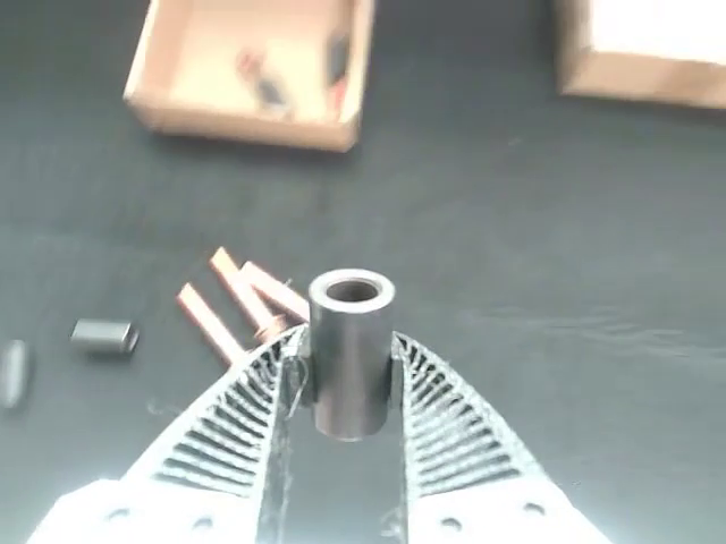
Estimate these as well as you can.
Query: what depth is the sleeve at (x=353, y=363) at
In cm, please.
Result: 11.2cm from the camera.
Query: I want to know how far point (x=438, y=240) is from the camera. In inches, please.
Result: That's 14.4in.
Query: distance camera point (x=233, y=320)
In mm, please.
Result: Its depth is about 350mm.
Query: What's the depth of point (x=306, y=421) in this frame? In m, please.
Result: 0.333m from the camera.
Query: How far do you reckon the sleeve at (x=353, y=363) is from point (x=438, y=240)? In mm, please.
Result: About 262mm, straight-line.
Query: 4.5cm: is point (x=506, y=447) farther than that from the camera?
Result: yes
